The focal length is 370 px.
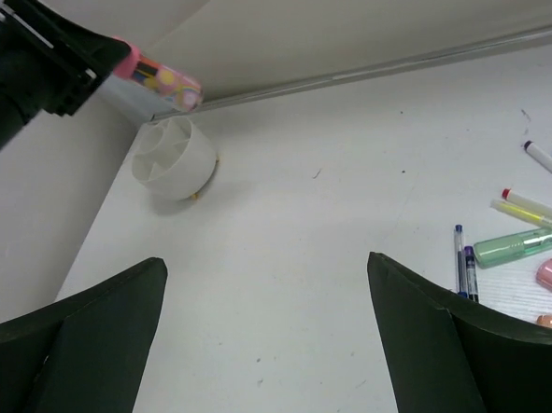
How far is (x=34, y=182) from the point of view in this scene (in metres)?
0.811

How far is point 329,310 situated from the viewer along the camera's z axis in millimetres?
473

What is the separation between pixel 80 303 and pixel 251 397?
0.431 meters

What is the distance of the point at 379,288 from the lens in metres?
0.133

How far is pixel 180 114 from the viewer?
2.999 feet

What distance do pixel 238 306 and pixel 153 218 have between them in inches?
11.97

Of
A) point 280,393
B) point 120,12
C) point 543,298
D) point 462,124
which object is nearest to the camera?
point 543,298

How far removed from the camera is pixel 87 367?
0.088 metres

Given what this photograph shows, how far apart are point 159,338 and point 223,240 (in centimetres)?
18.7

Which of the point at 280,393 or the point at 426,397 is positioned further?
the point at 280,393

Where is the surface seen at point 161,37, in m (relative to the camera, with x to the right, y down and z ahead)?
(-0.240, -0.353, 0.776)

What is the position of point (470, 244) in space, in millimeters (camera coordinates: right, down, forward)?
(229, 45, 430)

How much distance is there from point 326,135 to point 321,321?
0.313 metres

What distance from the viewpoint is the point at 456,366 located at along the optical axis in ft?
0.246

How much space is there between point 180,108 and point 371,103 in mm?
312

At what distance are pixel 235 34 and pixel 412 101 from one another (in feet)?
1.149

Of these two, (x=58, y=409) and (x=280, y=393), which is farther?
(x=280, y=393)

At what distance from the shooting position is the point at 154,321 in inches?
5.32

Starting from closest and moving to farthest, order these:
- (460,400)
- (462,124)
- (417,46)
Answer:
(460,400), (462,124), (417,46)

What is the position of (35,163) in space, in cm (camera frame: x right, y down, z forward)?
(-53.4, -9.5, 81.7)

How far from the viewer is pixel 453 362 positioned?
76mm

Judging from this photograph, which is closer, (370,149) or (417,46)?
(370,149)

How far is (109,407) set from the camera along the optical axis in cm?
9.8
